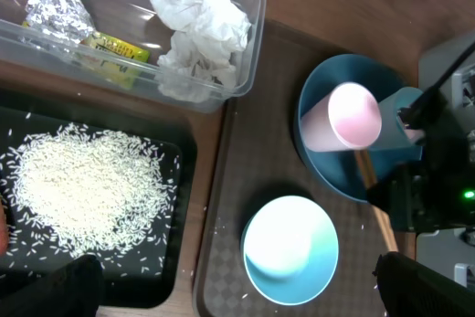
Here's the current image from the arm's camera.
(1) Which side should I shove the dark blue plate at (356, 68) from, right or left, so it slides out of the frame across the more distant side edge?
A. left
B. right
Solution: B.
(2) Relative to the dark blue plate at (356, 68), is the camera's pointing error a rightward one?
A. yes
B. no
Solution: B.
